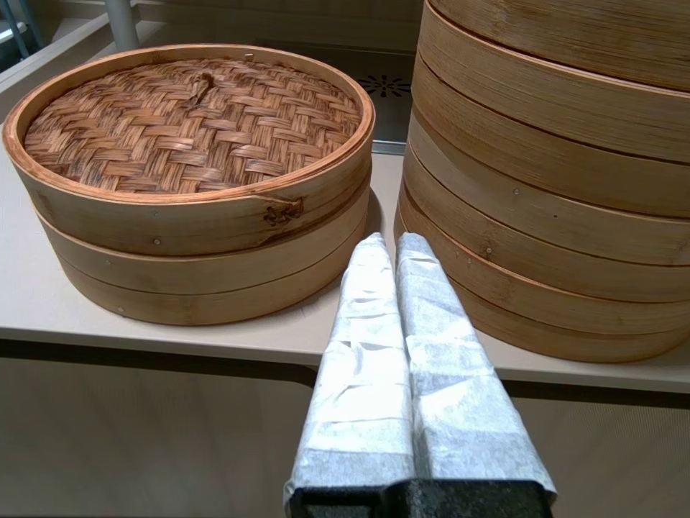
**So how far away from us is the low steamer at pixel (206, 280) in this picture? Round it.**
Seen from the camera, the low steamer at pixel (206, 280) lies at a depth of 0.30 meters.

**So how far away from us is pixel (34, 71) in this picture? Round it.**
Seen from the camera, pixel (34, 71) lies at a depth of 0.56 meters.

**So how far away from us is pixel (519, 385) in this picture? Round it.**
Seen from the camera, pixel (519, 385) lies at a depth of 0.33 meters.

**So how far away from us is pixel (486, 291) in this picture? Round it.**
Seen from the camera, pixel (486, 291) lies at a depth of 0.31 meters.

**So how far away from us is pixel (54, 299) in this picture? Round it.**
Seen from the camera, pixel (54, 299) lies at a depth of 0.33 meters.

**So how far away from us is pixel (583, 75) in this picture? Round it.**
Seen from the camera, pixel (583, 75) lies at a depth of 0.21 meters.

